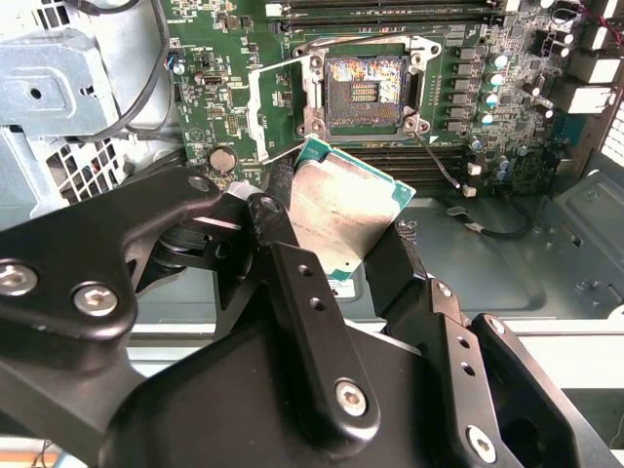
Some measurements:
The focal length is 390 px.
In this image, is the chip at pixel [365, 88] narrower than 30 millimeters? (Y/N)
N

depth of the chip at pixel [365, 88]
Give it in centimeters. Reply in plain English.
The chip at pixel [365, 88] appears at a camera distance of 28.0 centimeters.

